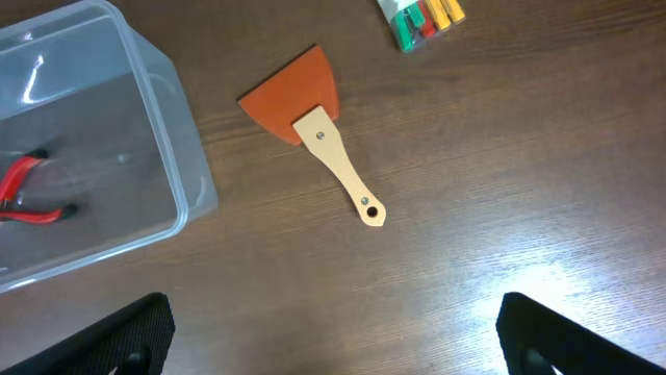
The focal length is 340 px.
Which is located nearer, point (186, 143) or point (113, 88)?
point (186, 143)

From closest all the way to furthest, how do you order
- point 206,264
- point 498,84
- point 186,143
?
point 186,143, point 498,84, point 206,264

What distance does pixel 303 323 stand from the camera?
0.353 meters

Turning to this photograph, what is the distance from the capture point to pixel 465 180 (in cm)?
33.8

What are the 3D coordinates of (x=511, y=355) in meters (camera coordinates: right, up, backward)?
(0.048, -0.044, -0.088)

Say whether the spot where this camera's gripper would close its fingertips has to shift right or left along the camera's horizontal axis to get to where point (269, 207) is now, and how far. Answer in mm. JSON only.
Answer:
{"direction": "left", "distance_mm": 63}

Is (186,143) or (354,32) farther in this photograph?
(354,32)

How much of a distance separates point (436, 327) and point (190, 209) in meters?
0.266

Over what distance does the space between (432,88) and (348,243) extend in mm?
177

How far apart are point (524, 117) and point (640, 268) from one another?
7.45 inches

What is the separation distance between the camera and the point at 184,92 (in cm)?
34.7

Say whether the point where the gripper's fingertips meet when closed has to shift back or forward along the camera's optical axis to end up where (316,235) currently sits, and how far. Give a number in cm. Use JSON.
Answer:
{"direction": "forward", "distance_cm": 25.3}

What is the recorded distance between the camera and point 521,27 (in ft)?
1.078

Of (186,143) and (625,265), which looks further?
(625,265)

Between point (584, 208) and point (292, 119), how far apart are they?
303mm

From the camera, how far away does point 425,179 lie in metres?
0.340

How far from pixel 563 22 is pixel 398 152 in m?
0.204

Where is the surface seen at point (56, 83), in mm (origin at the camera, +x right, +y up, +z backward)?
(-283, 106, -346)

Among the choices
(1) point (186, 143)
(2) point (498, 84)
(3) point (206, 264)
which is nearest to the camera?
(1) point (186, 143)

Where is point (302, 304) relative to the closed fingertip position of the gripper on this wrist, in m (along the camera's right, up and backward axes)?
(-0.029, -0.088, -0.257)

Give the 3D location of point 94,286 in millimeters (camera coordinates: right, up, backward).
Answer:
(-256, -109, -363)

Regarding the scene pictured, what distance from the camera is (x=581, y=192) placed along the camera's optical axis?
333mm

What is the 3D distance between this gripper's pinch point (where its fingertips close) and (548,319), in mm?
53

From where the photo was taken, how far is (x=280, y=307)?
0.354m

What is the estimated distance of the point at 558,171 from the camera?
333mm

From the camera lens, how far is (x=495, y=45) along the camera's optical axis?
13.02 inches

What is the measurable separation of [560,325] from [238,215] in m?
0.315
